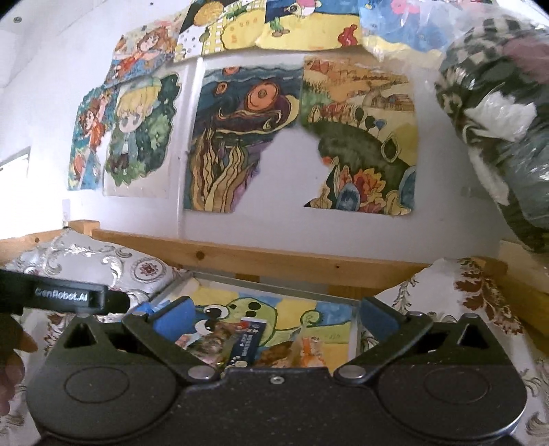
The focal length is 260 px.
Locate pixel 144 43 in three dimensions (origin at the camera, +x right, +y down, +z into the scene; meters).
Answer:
(-0.433, -0.631, 0.574)

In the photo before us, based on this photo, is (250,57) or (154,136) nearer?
(250,57)

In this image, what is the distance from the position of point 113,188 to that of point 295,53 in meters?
0.62

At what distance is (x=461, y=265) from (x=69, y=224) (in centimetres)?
95.5

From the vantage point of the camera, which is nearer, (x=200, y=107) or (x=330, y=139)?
(x=330, y=139)

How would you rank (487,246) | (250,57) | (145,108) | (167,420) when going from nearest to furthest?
(167,420) < (487,246) < (250,57) < (145,108)

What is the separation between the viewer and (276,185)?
1.813ft

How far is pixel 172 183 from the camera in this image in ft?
1.96

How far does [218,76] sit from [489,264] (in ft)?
2.52

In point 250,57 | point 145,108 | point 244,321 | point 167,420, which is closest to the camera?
point 167,420

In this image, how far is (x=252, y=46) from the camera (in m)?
0.50

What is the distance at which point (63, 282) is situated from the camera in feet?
0.39

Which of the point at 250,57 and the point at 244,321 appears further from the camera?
the point at 250,57

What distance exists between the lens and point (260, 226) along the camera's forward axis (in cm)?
57.0

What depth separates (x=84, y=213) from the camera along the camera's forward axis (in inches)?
26.85

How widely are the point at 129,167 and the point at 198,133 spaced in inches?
9.41

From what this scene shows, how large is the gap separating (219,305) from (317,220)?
26.8cm

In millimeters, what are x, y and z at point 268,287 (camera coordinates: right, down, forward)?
(-17, 98, 489)

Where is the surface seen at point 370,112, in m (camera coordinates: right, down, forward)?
(0.202, -0.270, 0.488)

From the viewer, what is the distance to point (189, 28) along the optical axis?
526mm

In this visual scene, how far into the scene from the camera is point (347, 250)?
1.761 feet

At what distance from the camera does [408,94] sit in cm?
46.4

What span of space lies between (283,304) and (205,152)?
1.271 ft
